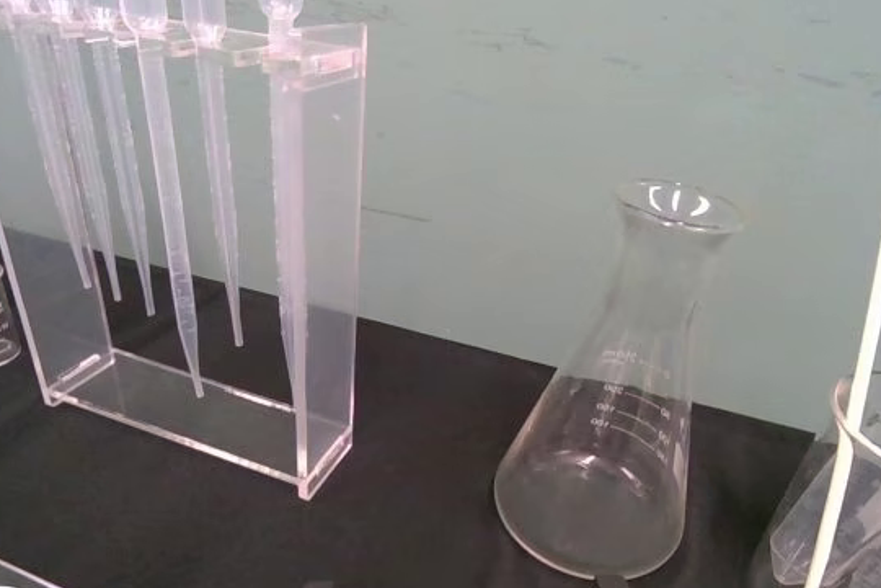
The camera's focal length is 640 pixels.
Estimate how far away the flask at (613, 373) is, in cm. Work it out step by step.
Real size ≈ 15.7 cm
Endpoints: (576, 576), (649, 181)
Size in the image = √((649 - 576)² + (576 - 181)²) = 402 px
Depth = focal length × real size / size in the image = 640 × 15.7 / 402 = 25.0 cm
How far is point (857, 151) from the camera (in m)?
0.493
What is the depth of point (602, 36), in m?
0.518
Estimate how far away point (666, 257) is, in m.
0.209
